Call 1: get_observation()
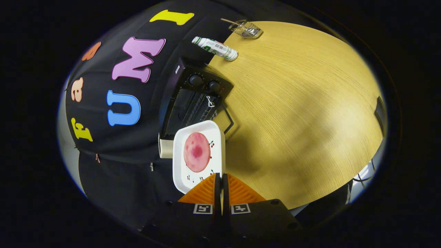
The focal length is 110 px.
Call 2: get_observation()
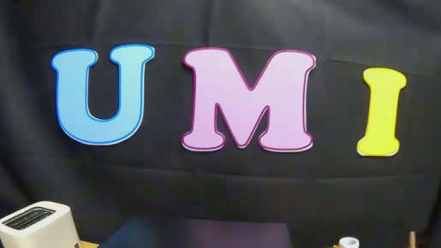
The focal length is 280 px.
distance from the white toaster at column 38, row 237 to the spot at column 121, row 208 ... 35.1 cm
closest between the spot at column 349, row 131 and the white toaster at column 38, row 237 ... the white toaster at column 38, row 237
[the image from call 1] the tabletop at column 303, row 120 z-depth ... 19.5 cm
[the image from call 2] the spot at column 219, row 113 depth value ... 79.7 cm
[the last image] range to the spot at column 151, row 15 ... 79.3 cm
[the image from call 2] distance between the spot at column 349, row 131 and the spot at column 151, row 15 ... 73.8 cm
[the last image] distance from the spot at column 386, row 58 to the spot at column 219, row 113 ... 58.5 cm
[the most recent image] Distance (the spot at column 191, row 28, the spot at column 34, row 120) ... 61.8 cm
